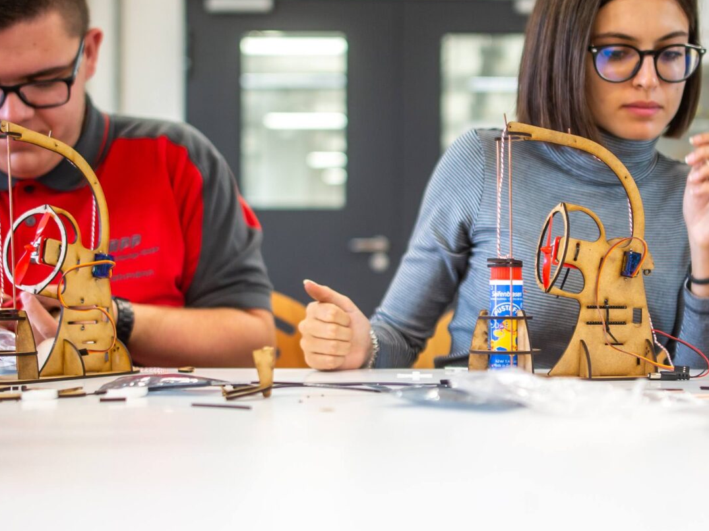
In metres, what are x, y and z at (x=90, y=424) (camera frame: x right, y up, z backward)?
(-0.23, -0.14, -0.84)

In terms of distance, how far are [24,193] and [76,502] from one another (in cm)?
136

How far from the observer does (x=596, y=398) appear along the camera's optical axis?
3.00 ft

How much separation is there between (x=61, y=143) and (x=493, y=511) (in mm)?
996

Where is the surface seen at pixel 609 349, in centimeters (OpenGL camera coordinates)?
(33, -11, -120)

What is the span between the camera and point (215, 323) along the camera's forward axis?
5.40 feet

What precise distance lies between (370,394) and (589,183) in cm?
82

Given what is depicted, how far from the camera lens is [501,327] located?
1.22 metres

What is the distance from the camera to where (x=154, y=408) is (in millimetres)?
952

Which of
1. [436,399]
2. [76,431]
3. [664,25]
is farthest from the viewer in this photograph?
[664,25]

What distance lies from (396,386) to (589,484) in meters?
0.59

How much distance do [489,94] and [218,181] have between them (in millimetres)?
2856

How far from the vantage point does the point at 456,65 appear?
4.58 metres

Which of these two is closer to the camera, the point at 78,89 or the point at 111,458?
the point at 111,458

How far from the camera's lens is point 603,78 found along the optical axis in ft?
5.32

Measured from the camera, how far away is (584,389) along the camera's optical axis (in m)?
0.98

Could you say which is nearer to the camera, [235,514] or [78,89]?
[235,514]

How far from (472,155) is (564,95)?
21cm

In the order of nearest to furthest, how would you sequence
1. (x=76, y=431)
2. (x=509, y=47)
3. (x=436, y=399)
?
(x=76, y=431), (x=436, y=399), (x=509, y=47)

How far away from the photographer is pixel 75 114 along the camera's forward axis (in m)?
1.79

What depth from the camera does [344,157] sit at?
458 cm

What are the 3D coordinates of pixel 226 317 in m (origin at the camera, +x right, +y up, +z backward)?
(-0.22, -0.09, -1.68)

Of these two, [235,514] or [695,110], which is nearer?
[235,514]
